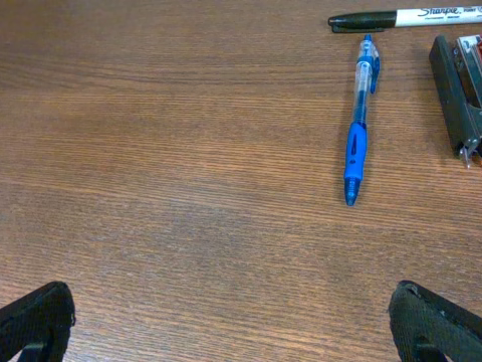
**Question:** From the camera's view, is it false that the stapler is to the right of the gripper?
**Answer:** no

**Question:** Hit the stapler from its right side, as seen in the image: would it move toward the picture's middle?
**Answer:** yes

